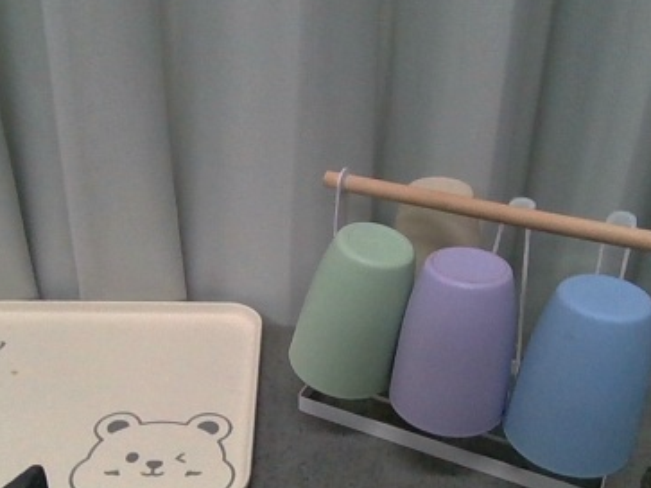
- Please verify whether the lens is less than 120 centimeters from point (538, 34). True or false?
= True
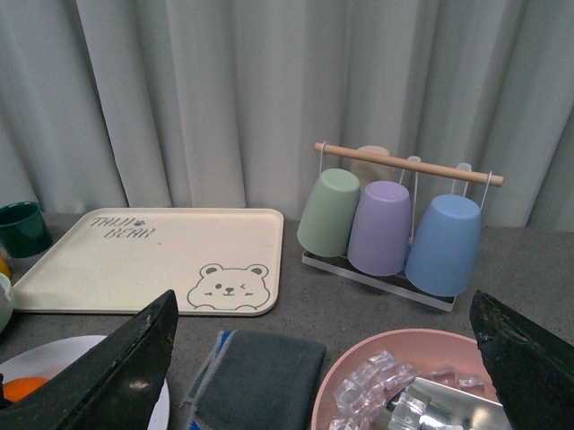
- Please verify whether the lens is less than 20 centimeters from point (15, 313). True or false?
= False
